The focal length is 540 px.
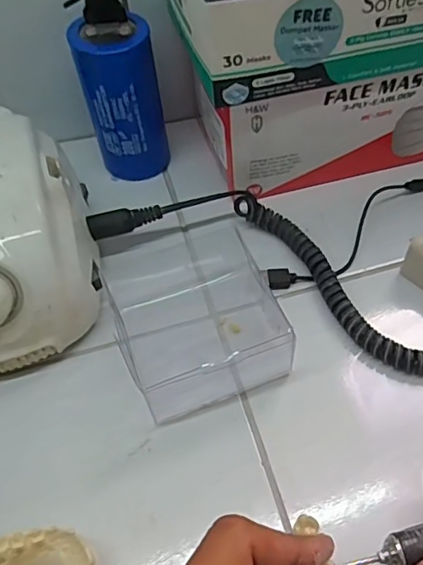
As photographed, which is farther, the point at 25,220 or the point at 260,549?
the point at 25,220

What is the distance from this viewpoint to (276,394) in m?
0.299

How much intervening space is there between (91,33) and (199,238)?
14.1cm

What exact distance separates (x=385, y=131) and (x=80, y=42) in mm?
203

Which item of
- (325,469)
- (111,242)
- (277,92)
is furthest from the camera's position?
(111,242)

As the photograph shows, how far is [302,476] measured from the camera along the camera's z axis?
27.1 centimetres

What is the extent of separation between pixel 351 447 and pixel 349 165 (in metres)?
0.209

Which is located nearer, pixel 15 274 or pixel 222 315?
pixel 15 274

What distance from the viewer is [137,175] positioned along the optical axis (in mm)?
409

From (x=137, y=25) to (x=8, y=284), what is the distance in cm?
18.1

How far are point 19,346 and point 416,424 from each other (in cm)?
21.7

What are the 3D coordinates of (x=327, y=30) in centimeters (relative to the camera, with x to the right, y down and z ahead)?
(6.4, -13.6, 29.1)

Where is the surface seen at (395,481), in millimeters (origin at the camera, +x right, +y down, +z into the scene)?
(95, 103, 263)

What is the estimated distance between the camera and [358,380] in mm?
296

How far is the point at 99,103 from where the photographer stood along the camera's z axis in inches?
14.28

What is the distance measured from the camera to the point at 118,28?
34.5 centimetres

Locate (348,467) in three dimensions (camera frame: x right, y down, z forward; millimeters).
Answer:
(72, 97, 271)

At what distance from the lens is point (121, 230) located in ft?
1.130

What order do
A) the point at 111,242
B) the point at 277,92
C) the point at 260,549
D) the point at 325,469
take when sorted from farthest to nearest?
the point at 111,242
the point at 277,92
the point at 325,469
the point at 260,549

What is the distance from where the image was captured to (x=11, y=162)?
1.014 ft

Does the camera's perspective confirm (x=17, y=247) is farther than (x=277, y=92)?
No

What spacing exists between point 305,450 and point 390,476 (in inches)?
1.80

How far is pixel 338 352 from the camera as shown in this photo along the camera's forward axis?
12.09 inches
